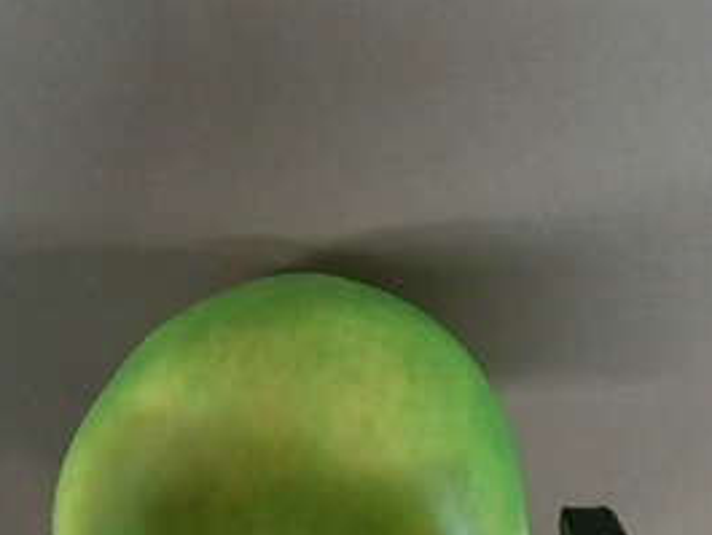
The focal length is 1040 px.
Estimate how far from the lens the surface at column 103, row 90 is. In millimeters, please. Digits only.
193
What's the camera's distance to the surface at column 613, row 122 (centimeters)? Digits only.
19.4
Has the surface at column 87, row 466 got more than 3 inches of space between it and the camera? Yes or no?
yes
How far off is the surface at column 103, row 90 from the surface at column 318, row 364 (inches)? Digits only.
2.7
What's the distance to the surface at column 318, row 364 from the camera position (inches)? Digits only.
6.6
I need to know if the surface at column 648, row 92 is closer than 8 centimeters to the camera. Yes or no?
no
